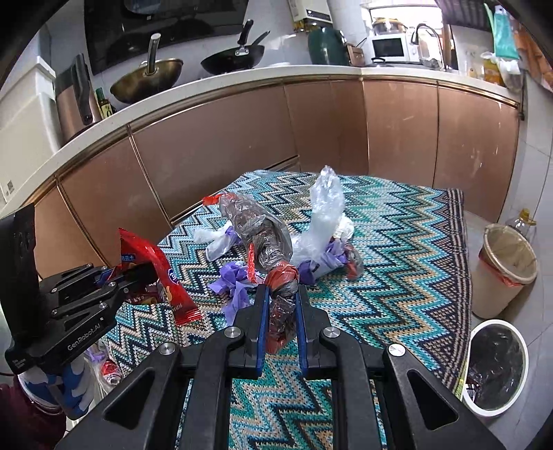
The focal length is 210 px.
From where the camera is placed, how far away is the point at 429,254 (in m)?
0.268

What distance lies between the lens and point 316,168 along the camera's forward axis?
0.959 m

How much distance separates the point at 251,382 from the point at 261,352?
167 millimetres

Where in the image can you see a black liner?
(494, 367)

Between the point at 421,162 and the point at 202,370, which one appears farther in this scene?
the point at 421,162

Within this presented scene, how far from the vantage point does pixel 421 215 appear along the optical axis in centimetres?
33.9

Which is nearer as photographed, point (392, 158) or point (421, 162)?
point (421, 162)

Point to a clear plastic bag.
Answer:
(325, 215)

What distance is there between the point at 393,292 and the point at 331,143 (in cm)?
89.6

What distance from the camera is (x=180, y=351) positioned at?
0.065 metres

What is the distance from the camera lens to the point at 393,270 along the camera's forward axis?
269 millimetres

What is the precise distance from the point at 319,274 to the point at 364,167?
1.182 meters

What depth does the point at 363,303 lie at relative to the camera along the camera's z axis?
243 millimetres

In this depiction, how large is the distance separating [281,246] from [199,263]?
27.5cm

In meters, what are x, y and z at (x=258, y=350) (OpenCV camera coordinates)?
(-0.009, 0.043, 0.071)

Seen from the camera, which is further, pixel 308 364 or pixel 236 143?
pixel 236 143

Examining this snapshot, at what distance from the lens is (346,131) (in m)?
0.999

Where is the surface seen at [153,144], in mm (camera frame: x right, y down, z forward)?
(-366, -260, 486)

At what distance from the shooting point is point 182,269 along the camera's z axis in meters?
0.358
